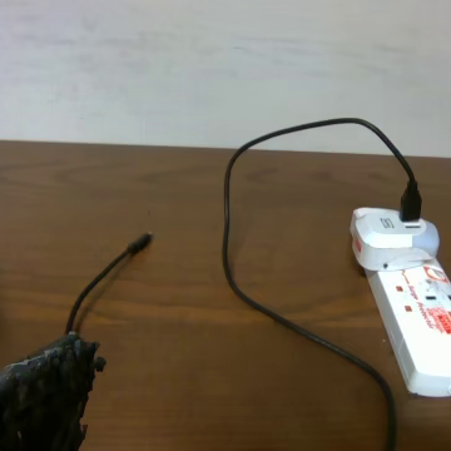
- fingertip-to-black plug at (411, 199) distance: 10.7 inches
